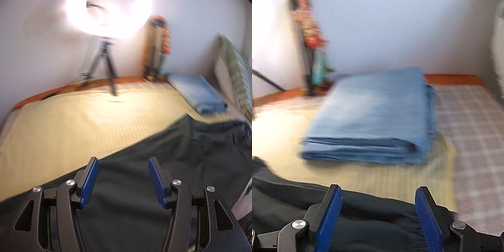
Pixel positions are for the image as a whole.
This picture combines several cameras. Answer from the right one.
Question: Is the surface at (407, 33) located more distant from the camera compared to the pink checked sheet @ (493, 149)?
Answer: yes

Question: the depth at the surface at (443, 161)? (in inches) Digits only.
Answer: 11.3

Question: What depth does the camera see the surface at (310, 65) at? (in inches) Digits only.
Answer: 18.2

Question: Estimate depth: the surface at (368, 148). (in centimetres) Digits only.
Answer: 29.2

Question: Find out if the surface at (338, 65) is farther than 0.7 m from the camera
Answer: no

